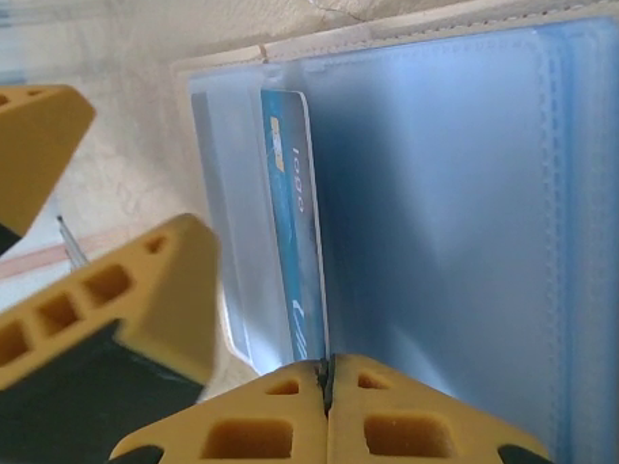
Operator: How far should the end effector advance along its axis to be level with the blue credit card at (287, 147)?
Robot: 3.6 centimetres
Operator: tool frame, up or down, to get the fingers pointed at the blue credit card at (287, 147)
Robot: up
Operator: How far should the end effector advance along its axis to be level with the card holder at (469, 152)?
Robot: 0.8 centimetres
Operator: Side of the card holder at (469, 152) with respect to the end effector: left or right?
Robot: right
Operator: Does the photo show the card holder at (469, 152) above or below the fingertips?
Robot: above
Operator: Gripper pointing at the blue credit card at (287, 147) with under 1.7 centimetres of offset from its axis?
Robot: no
